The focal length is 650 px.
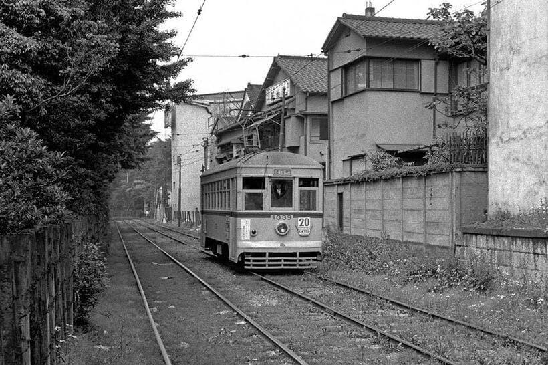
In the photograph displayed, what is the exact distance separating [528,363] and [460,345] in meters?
1.03

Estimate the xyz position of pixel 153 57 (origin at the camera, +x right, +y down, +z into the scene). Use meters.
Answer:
(-2.74, -2.85, 14.79)

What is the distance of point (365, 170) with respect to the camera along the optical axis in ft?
73.5

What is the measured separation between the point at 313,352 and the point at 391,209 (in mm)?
9375

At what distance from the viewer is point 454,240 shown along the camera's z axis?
13008 millimetres

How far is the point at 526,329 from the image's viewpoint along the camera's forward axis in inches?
331

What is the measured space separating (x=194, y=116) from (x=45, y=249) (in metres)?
59.1

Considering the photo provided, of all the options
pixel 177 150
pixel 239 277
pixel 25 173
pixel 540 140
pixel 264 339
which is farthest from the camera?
pixel 177 150

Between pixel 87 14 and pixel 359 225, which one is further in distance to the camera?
pixel 359 225

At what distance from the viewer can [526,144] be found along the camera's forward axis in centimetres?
1220

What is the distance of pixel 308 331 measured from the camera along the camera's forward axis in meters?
9.01

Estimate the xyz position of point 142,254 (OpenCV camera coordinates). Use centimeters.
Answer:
(-485, 265, 2405)

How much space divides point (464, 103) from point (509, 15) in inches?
180

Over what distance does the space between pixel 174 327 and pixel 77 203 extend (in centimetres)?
545

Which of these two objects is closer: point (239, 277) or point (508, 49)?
point (508, 49)

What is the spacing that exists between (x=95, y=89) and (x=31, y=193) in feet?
19.2

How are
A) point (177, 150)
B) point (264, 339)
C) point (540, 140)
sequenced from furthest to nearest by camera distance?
point (177, 150) > point (540, 140) > point (264, 339)

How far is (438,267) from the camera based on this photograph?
42.7 ft

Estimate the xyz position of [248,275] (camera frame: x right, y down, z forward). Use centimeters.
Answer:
(-61, 226, 1576)

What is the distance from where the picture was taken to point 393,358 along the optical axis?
7340mm

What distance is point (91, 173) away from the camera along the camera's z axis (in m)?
15.6

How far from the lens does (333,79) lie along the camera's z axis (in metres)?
25.7
